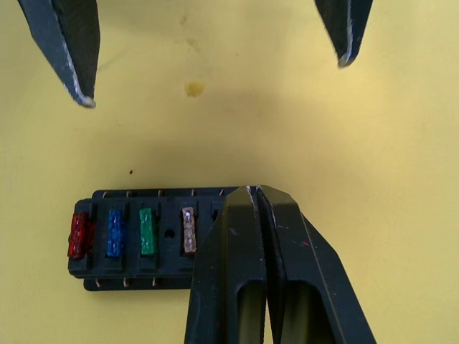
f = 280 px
Q1. Estimate the camera's range to the red fuse near (82, 233). In cm, please. Answer in JSON.
A1. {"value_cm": 12.9}

